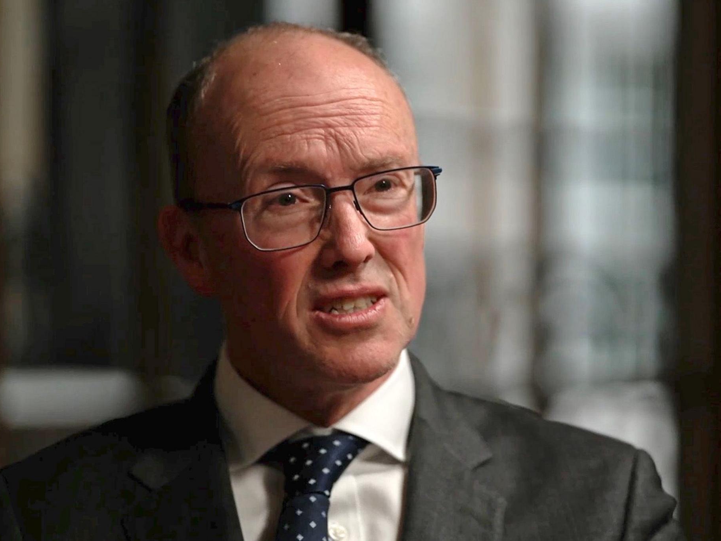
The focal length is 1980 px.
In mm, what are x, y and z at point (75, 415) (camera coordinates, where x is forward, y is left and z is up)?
(5443, 784, -399)

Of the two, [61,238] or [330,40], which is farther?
[61,238]

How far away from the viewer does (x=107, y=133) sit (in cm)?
554

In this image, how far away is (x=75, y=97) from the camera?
5498 mm

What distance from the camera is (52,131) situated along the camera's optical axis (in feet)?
17.9

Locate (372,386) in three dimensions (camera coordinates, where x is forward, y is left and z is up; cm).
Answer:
(334, -2, -20)

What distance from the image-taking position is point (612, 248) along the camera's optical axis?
6.54m

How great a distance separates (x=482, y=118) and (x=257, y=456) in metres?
3.31

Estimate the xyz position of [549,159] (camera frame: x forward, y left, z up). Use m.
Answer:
(6.53, -0.62, 0.37)

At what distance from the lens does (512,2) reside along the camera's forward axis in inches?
258

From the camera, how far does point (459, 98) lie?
6468mm

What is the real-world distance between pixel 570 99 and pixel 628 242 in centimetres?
51

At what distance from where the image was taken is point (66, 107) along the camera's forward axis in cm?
548

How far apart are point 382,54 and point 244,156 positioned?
522 mm

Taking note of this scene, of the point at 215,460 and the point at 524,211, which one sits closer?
the point at 215,460

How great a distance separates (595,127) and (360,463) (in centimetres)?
349

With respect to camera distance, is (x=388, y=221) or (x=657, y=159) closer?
(x=388, y=221)

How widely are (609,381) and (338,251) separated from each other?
11.7 feet

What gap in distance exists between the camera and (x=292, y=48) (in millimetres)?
3284

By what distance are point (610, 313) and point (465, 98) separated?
851 mm

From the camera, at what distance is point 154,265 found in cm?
559

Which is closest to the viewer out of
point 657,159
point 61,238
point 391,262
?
point 391,262

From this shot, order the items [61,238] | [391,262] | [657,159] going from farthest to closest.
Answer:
[657,159]
[61,238]
[391,262]
